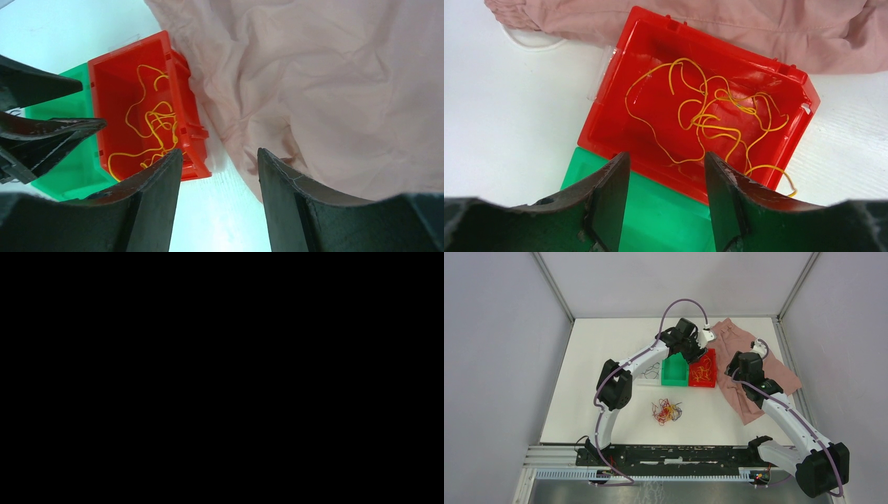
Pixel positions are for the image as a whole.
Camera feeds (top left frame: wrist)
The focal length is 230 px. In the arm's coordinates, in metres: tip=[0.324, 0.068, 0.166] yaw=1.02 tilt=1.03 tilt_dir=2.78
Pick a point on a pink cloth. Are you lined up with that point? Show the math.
Pink cloth: at (324, 89)
Going straight down, the gripper lands at: (250, 152)
Offset right in the picture: about 0.084 m
Offset up in the picture: about 0.070 m
Picture right, in the arm's axes = (cos(yaw), sin(yaw)) = (cos(1.02), sin(1.02)) = (0.523, 0.852)
Picture up, in the arm's axes = (-sin(yaw), cos(yaw)) = (-0.852, 0.523)
Move = offset right * picture right + offset up * picture up = 0.084 * (0.523, 0.852) + 0.070 * (-0.852, 0.523) = (-0.016, 0.108) m
Goal = tip + move = (0.324, 0.068) + (-0.016, 0.108) = (0.308, 0.176) m
Distance to move = sqrt((-0.016)^2 + 0.108^2) = 0.109 m
Lined up (within 0.02 m)? 0.109 >= 0.02, so no
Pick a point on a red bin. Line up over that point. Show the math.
Red bin: at (188, 131)
Going straight down, the gripper lands at: (250, 152)
Offset right in the picture: about -0.063 m
Offset up in the picture: about 0.024 m
Picture right, in the arm's axes = (cos(yaw), sin(yaw)) = (cos(1.02), sin(1.02)) = (0.523, 0.852)
Picture up, in the arm's axes = (-sin(yaw), cos(yaw)) = (-0.852, 0.523)
Move = offset right * picture right + offset up * picture up = -0.063 * (0.523, 0.852) + 0.024 * (-0.852, 0.523) = (-0.053, -0.041) m
Goal = tip + move = (0.324, 0.068) + (-0.053, -0.041) = (0.271, 0.027) m
Distance to move = sqrt((-0.053)^2 + (-0.041)^2) = 0.067 m
Lined up to begin with (within 0.02 m)? 0.067 >= 0.02, so no
